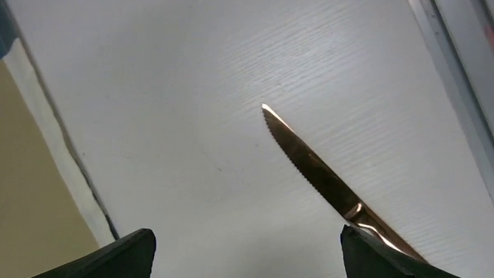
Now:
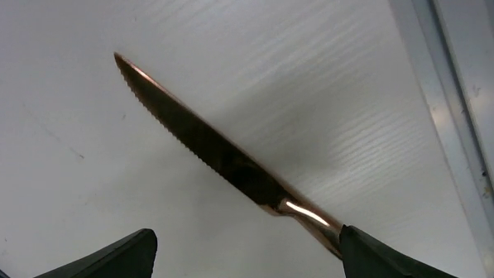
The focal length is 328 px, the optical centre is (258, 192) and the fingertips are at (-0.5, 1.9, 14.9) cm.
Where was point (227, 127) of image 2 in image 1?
[325, 154]
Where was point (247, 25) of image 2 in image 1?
[350, 92]
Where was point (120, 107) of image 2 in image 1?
[257, 137]
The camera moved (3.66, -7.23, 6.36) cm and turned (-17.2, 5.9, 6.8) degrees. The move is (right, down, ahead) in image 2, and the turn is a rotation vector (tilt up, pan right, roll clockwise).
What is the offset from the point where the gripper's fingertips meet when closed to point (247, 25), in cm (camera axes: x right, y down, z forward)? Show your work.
In image 1: (350, 92)
Lens distortion: small
With the camera's turn undone = (350, 92) rotated by (17.2, -5.9, -6.8) degrees = (305, -37)
Parallax in y = -37 - 25 = -62 px
Pixels from centre = -37 - 192 = -229 px
Depth = (focal length * move down - pixels from centre * move ahead) / parallax = (328 * (-7.23) - (-229) * 6.36) / (-62) = (-2371.44 - (-1456.44)) / (-62) = -915 / (-62) = 14.8 cm
Right of the camera = (x - centre x) * depth / focal length = (247 - 258) * 14.8 / 328 = -0.5 cm
Down from the camera = (y - centre y) * depth / focal length = (25 - 192) * 14.8 / 328 = -7.5 cm
Offset = (right, down, depth) - fingertips = (-0.5, -7.5, 14.8) - (-0.5, 1.9, 14.9) = (0.0, -9.4, -0.1) cm
Would closing now pinch that exact spot? no
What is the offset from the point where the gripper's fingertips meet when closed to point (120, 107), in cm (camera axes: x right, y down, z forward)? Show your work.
In image 1: (257, 137)
Lens distortion: small
With the camera's turn undone = (257, 137) rotated by (17.2, -5.9, -6.8) degrees = (207, 29)
Parallax in x = 207 - 120 = 87 px
Pixels from centre = 207 - 258 = -51 px
Depth = (focal length * move right - pixels from centre * move ahead) / parallax = (328 * 3.66 - (-51) * 6.36) / 87 = (1200.48 - (-324.36)) / 87 = 1524.84 / 87 = 17.5 cm
Right of the camera ≈ -7.5 cm
Down from the camera ≈ -4.6 cm
Offset = (right, down, depth) - fingertips = (-7.5, -4.6, 17.5) - (-0.5, 1.9, 14.9) = (-7.0, -6.5, 2.6) cm
Would closing now pinch that exact spot? no
